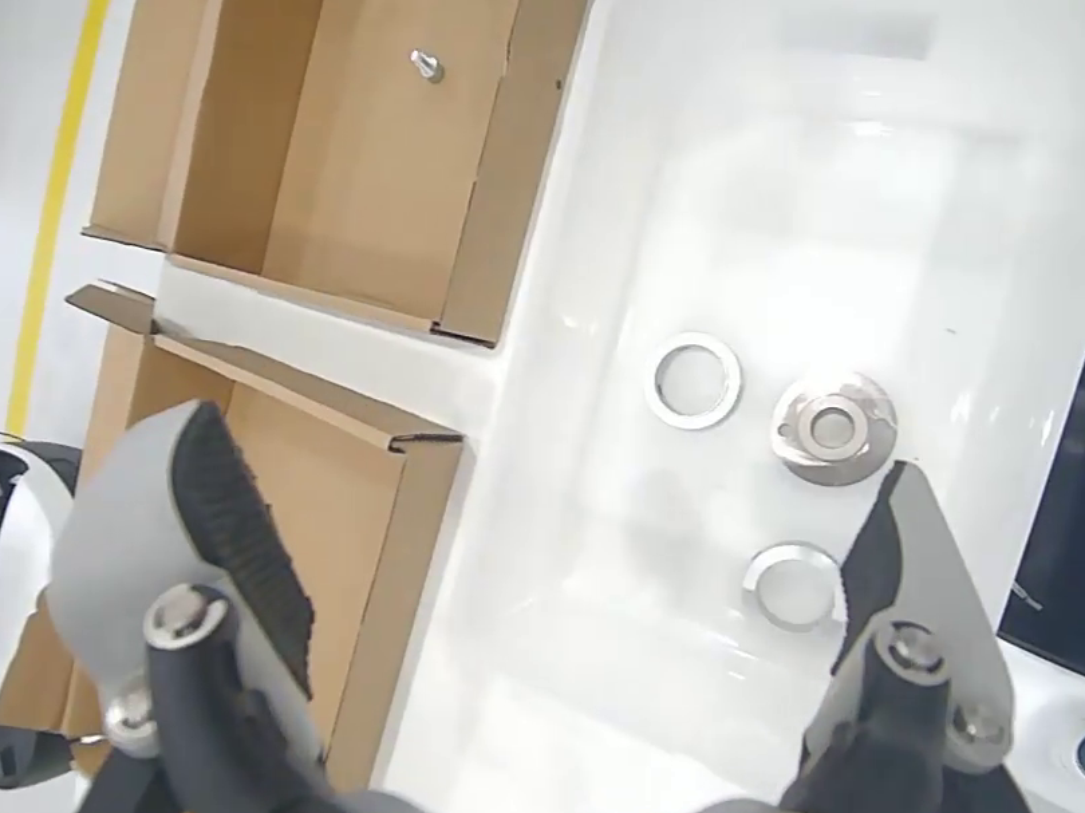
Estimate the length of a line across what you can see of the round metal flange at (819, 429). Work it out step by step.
Actual span ≈ 5.5 cm
Edges: (772, 429), (896, 429)
Span in the image = 896 − 772 = 124 px
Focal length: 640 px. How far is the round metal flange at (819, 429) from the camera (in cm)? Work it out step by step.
Depth = focal length × actual span ÷ span in the image = 640 × 5.5 ÷ 124 = 28.4 cm
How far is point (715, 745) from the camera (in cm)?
32.9
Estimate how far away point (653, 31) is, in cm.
34.3
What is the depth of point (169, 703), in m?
0.07
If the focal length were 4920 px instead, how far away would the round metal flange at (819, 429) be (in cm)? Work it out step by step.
Depth = focal length × actual span ÷ span in the image = 4920 × 5.5 ÷ 124 = 218.2 cm
